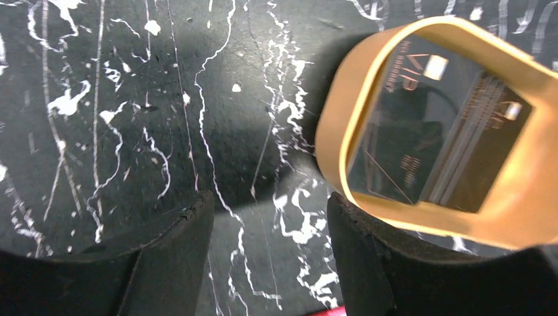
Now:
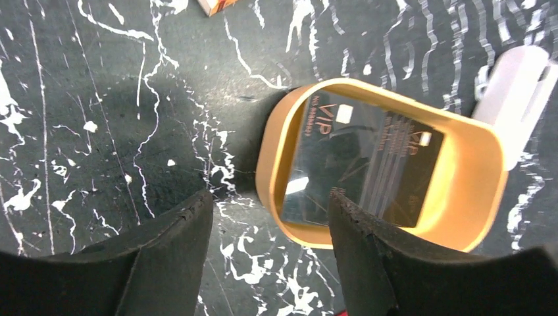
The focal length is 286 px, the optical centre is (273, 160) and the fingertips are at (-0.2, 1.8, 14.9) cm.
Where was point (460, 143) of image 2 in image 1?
[551, 122]
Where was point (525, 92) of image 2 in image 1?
out of view
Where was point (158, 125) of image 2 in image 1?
[229, 39]
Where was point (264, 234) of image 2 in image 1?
[322, 190]
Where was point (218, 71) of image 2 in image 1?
out of view
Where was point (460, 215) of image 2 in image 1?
[535, 206]
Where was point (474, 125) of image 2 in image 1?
out of view
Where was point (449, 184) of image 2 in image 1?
[527, 168]
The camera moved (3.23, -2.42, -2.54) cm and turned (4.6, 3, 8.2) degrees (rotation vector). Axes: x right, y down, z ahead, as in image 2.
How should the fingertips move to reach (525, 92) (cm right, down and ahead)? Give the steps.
In image 1: out of view, so can't triangulate
Estimated depth ≈ 23.0 cm
Right of the camera ≈ 20.6 cm
Down from the camera ≈ -5.6 cm
Offset = (right, down, depth) − fingertips = (20.6, -5.6, 23.0) − (-0.2, 1.8, 14.9) = (20.8, -7.4, 8.1) cm
Is that point where the fingertips would close? no
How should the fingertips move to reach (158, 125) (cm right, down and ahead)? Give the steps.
In image 1: (229, 39)
Lens distortion: small
Corrected for the turn = (229, 39) rotated by (-4.6, -3, -8.2) degrees = (200, 72)
Disparity in y = 72 − 125 = -53 px
Pixels from centre = 72 − 160 = -88 px
Depth = (focal length × move down − pixels from centre × move ahead) / disparity = (286 × (-2.42) − (-88) × (-2.54)) / (-53) = (-692.12 − 223.52) / (-53) = -915.64 / (-53) = 17.3 cm
Right of the camera = (x − centre x) × depth / focal length = (158 − 273) × 17.3 / 286 = -7.0 cm
Down from the camera = (y − centre y) × depth / focal length = (125 − 160) × 17.3 / 286 = -2.1 cm
Offset = (right, down, depth) − fingertips = (-7.0, -2.1, 17.3) − (-0.2, 1.8, 14.9) = (-6.8, -3.9, 2.4) cm
Is that point where the fingertips would close? no
